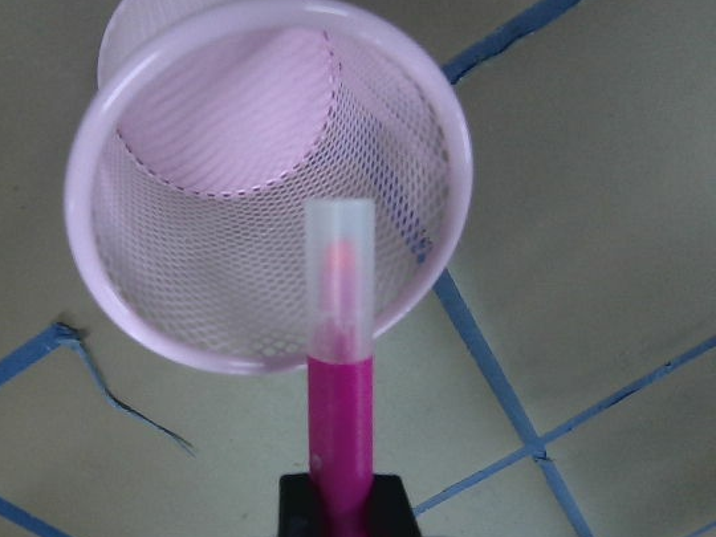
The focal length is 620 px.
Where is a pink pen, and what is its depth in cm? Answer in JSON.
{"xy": [342, 395], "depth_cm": 14.2}
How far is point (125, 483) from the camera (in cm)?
31.4
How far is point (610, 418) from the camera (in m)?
0.381
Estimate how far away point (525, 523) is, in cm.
43.1
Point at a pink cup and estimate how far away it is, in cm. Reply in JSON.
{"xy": [171, 271], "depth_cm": 17.0}
